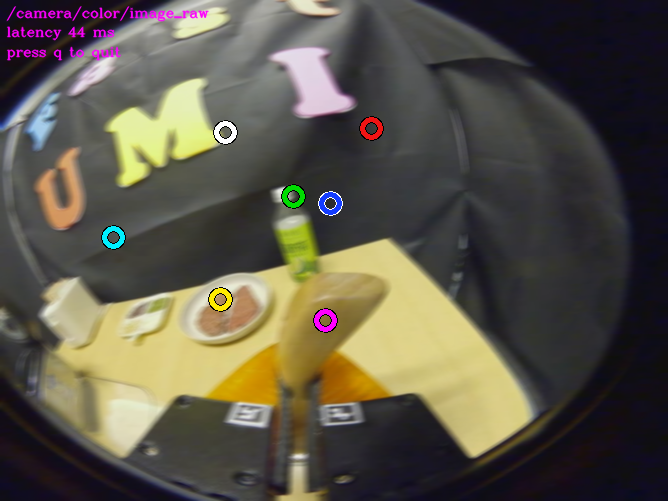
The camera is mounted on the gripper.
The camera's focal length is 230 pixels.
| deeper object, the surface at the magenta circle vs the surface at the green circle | The surface at the green circle |
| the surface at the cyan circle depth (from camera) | 44.1 centimetres |
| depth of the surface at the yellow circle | 41.9 centimetres |
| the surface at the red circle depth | 54.4 centimetres |
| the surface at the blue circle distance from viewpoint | 61.6 centimetres |
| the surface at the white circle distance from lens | 45.8 centimetres |
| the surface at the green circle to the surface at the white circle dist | 28.0 centimetres |
